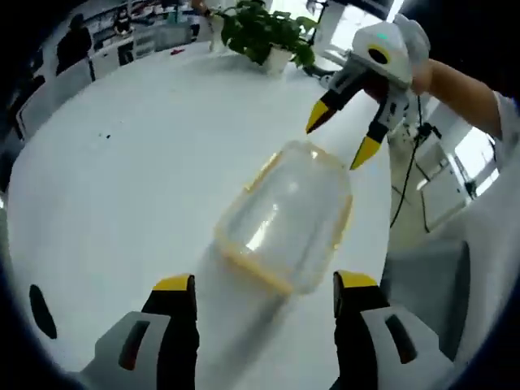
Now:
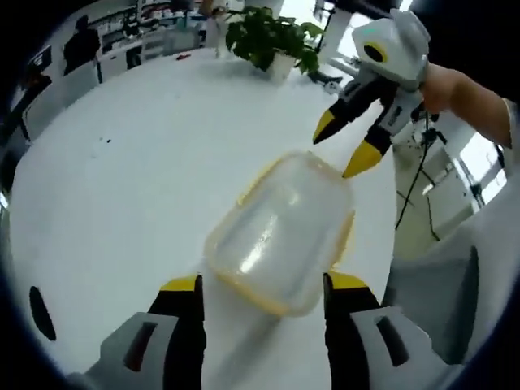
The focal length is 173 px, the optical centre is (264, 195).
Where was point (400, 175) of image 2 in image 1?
[394, 167]
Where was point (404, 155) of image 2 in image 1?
[399, 148]
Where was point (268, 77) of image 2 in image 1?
[264, 71]
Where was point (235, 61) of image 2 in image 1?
[229, 55]
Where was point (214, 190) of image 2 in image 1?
[219, 177]
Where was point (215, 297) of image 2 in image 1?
[225, 279]
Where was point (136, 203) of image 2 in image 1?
[142, 192]
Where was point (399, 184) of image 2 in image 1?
[394, 178]
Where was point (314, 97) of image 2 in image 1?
[309, 90]
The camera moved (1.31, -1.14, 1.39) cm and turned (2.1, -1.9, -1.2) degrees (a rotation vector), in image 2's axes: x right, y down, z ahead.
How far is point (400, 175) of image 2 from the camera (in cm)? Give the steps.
Match in image 1: (394, 167)
Lens distortion: too large to triangulate
Depth by eye ≈ 194.4 cm
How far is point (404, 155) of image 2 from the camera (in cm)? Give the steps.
Match in image 1: (399, 148)
Lens distortion: too large to triangulate
Depth by eye ≈ 241.4 cm
